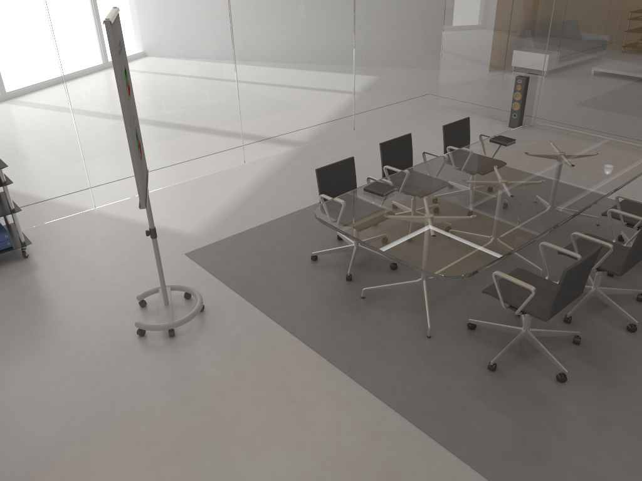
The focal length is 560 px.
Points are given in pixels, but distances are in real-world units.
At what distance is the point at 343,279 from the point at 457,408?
155 cm

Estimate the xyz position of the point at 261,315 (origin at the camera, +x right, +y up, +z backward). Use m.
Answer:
(-0.44, -0.56, -4.09)

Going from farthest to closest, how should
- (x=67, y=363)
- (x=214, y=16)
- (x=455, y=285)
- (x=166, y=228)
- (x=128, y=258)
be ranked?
(x=214, y=16) → (x=166, y=228) → (x=128, y=258) → (x=455, y=285) → (x=67, y=363)

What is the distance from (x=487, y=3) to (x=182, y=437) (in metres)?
7.10

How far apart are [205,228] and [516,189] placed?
285cm

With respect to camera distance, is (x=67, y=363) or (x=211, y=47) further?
(x=211, y=47)

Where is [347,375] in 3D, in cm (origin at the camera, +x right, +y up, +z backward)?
(16, -85, -352)

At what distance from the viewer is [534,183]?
4.31 metres

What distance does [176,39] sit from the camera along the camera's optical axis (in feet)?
18.9

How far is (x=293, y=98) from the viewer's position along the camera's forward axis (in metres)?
7.02

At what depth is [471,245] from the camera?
3478 millimetres

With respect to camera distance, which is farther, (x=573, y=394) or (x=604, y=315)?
(x=604, y=315)

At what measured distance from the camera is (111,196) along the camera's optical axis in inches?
232

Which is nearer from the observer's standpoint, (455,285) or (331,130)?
(455,285)

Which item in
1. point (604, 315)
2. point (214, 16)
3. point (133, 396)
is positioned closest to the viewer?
point (133, 396)

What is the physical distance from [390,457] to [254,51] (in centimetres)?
493

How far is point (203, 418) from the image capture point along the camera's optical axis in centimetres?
323

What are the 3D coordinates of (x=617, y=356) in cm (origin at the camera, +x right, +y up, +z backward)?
(192, -75, -361)

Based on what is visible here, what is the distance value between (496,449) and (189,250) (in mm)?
3098

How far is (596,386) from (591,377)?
81mm

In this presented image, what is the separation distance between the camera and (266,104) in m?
6.78

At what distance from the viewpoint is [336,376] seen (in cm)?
351

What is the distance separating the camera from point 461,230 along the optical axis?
3.65 m
